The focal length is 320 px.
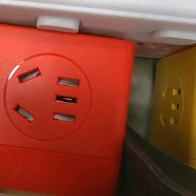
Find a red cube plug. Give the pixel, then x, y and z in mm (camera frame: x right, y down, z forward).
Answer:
[50,109], at (-17, 4, 111)

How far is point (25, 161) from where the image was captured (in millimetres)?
111

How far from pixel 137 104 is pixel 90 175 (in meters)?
0.077

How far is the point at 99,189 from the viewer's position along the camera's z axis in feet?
0.381

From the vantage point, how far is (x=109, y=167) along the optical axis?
116 mm

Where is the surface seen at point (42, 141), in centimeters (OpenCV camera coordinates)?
(-2.0, 1.5, 11.2)

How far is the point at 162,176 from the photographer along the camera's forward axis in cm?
8.6

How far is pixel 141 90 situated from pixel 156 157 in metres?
0.086

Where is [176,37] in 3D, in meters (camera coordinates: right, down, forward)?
(0.025, -0.020, 0.109)

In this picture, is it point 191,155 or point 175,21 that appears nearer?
point 175,21

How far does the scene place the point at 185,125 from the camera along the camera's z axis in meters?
0.130

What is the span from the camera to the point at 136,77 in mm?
182

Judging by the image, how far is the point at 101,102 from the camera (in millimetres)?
114

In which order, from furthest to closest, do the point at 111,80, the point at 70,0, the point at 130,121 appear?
the point at 130,121, the point at 111,80, the point at 70,0

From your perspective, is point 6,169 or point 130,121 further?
point 130,121

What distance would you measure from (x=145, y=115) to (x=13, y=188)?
0.095m

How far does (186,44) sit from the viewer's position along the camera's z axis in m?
0.117

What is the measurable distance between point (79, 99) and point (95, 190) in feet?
0.108
